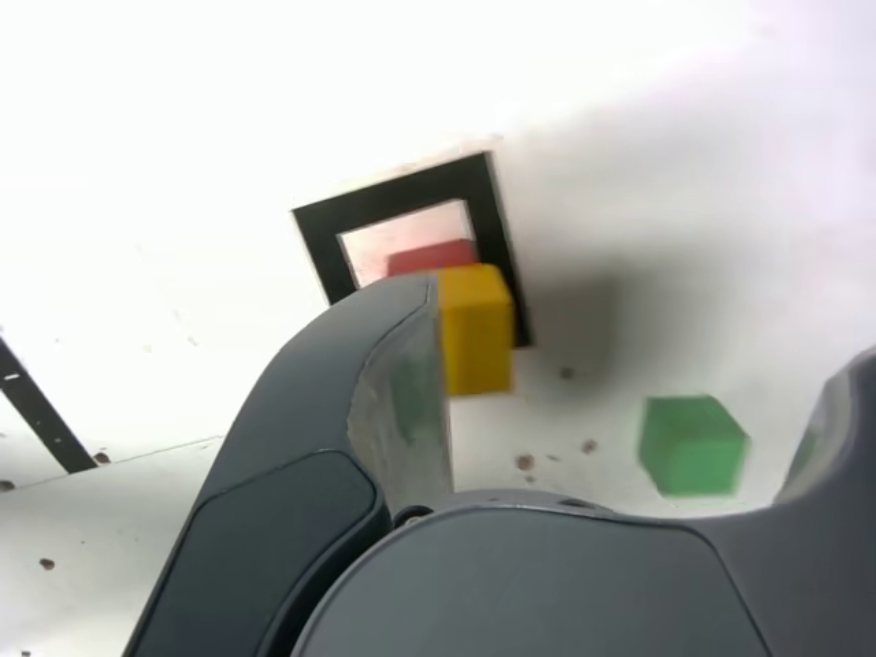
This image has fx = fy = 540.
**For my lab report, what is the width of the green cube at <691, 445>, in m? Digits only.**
0.057

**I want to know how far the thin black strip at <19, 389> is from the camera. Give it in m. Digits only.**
0.291

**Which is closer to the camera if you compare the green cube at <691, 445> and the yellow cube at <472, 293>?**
yellow cube

